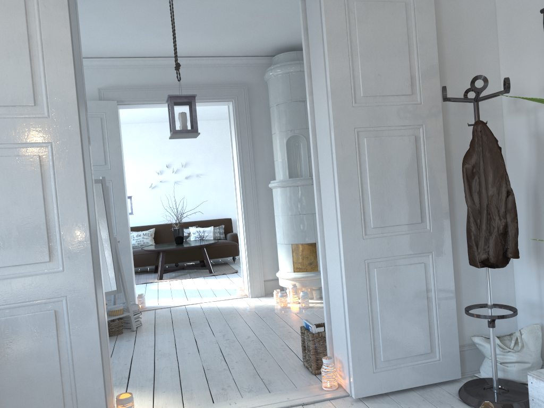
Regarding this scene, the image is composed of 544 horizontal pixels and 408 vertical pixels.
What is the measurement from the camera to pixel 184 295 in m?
6.07

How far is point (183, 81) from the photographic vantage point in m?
5.39

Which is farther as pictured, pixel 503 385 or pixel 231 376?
pixel 231 376

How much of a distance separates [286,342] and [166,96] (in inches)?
122

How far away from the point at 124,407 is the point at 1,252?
100cm

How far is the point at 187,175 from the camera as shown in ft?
30.6

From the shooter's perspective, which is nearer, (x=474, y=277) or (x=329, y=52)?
(x=329, y=52)

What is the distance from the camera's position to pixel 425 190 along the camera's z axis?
8.71 feet

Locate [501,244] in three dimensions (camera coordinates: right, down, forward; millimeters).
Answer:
(1117, 156, 2295)

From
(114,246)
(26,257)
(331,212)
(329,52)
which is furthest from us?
(114,246)

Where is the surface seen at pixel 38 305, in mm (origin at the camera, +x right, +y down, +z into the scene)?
(-1072, 425, 2163)

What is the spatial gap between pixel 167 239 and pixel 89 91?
4.22 m

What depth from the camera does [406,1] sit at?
2622 mm

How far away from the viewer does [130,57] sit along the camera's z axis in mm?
5144

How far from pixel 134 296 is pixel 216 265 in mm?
3481

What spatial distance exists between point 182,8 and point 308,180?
2089 mm

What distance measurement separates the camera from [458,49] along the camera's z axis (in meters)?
2.79

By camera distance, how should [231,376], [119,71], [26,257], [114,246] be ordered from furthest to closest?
[119,71] → [114,246] → [231,376] → [26,257]

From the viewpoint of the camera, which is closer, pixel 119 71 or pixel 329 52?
pixel 329 52

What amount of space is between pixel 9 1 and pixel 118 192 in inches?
124

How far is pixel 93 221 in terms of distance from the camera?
2423 mm

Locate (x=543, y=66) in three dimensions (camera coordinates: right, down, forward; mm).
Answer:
(1467, -793, 2548)

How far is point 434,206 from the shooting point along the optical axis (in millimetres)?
2665
